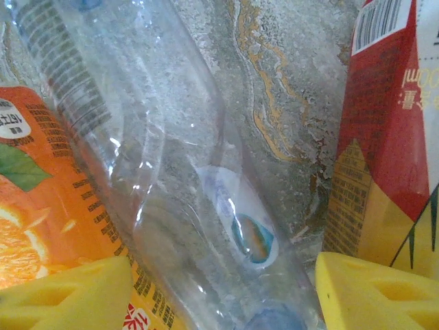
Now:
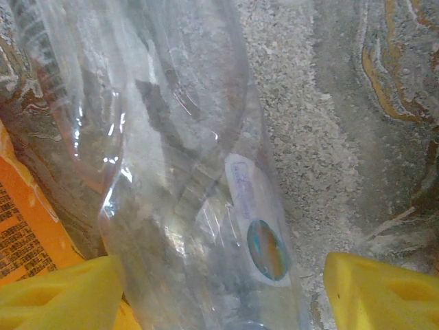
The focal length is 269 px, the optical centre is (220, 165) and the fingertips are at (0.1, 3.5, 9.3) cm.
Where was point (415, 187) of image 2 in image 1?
[306, 210]
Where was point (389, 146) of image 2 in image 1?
[283, 180]
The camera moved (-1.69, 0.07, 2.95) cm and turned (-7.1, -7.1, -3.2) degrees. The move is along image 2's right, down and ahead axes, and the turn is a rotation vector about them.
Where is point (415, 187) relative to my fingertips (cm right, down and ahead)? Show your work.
Same point in image 1: (306, 210)
Lens distortion: small
Corrected for the turn = (306, 210) rotated by (7.1, 7.1, 3.2) degrees = (341, 183)
Parallax in x = 341 − 415 = -74 px
Pixels from centre = 341 − 220 = 121 px
Depth = (focal length × move right − pixels from centre × move ahead) / parallax = (269 × (-1.69) − 121 × 2.95) / (-74) = (-454.61 − 356.95) / (-74) = -811.56 / (-74) = 11.0 cm
Right of the camera = (x − centre x) × depth / focal length = (415 − 220) × 11.0 / 269 = 8.0 cm
Down from the camera = (y − centre y) × depth / focal length = (187 − 165) × 11.0 / 269 = 0.9 cm
Offset = (right, down, depth) − fingertips = (8.0, 0.9, 11.0) − (0.1, 3.5, 9.3) = (7.9, -2.6, 1.7) cm
Between the fingers? no
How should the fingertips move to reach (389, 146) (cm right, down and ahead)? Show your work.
Same point in image 1: (283, 180)
Lens distortion: small
Corrected for the turn = (283, 180) rotated by (7.1, 7.1, 3.2) degrees = (319, 151)
Parallax in x = 319 − 389 = -70 px
Pixels from centre = 319 − 220 = 99 px
Depth = (focal length × move right − pixels from centre × move ahead) / parallax = (269 × (-1.69) − 99 × 2.95) / (-70) = (-454.61 − 292.05) / (-70) = -746.66 / (-70) = 10.7 cm
Right of the camera = (x − centre x) × depth / focal length = (389 − 220) × 10.7 / 269 = 6.7 cm
Down from the camera = (y − centre y) × depth / focal length = (146 − 165) × 10.7 / 269 = -0.8 cm
Offset = (right, down, depth) − fingertips = (6.7, -0.8, 10.7) − (0.1, 3.5, 9.3) = (6.6, -4.3, 1.4) cm
Between the fingers? no
